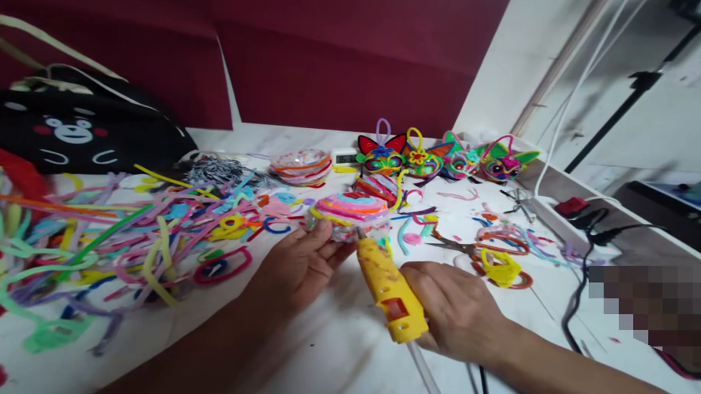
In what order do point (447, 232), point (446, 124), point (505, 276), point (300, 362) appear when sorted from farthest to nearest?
point (446, 124) → point (447, 232) → point (505, 276) → point (300, 362)

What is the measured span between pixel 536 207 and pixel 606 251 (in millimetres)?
147

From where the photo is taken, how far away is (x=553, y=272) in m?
0.310

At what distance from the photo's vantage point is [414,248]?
0.351 meters

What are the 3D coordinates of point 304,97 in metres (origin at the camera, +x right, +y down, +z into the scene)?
(-0.113, -0.340, 0.633)

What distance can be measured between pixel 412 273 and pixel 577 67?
0.680 meters

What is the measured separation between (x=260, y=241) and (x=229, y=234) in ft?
0.138

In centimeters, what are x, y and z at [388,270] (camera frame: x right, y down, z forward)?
(3.2, 8.0, 19.1)

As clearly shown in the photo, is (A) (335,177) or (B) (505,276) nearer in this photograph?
(B) (505,276)

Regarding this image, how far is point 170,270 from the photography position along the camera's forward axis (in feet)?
0.965

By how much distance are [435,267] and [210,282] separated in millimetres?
260

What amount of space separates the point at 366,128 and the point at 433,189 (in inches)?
12.94

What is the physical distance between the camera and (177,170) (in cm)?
51.5

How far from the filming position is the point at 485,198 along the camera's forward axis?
47.3 centimetres

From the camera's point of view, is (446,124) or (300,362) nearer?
(300,362)

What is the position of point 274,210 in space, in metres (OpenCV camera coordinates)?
(-0.118, 0.029, 0.403)

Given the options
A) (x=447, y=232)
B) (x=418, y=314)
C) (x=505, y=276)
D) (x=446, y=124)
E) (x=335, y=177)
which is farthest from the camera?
(x=446, y=124)

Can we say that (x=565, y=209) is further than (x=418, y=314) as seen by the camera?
Yes

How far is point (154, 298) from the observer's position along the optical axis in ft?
0.905

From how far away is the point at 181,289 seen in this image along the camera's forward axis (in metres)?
0.289

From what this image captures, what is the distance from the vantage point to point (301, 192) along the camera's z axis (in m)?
0.484

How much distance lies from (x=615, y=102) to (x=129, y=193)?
1083mm

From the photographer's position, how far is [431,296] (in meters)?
0.177
